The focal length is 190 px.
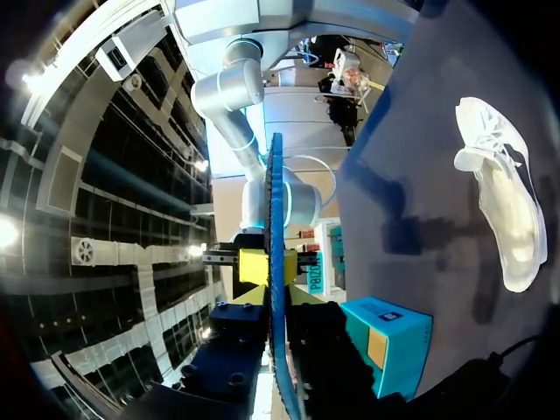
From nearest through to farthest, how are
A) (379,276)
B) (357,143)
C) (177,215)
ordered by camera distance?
1. (379,276)
2. (357,143)
3. (177,215)

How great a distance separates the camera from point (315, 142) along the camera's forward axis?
2.34 meters

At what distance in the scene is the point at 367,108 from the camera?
1.74 m

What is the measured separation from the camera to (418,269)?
36.0cm

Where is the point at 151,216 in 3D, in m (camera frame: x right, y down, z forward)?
(-3.562, 0.060, 4.333)

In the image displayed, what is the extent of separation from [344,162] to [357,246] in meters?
0.42

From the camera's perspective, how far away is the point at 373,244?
2.065 feet

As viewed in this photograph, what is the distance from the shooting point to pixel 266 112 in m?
2.36

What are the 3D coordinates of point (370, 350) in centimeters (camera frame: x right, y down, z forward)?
(38.0, 56.1, 53.8)

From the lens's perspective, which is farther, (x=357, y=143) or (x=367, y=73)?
(x=367, y=73)

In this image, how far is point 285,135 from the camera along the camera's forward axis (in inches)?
91.89

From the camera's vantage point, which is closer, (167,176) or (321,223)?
(321,223)

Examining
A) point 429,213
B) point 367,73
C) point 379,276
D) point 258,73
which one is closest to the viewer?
point 429,213

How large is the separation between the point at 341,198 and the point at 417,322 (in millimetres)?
765

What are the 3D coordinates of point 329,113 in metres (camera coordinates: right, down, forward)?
(0.722, -1.432, 2.271)

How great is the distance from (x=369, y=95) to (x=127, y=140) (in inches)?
194.84

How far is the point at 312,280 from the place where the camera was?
167.9cm

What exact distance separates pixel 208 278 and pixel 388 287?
7.14 m

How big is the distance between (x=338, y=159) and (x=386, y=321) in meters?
2.21

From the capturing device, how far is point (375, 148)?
54.5 cm

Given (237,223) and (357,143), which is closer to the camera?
(357,143)

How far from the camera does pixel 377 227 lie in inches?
23.27

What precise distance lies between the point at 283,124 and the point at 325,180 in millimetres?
979
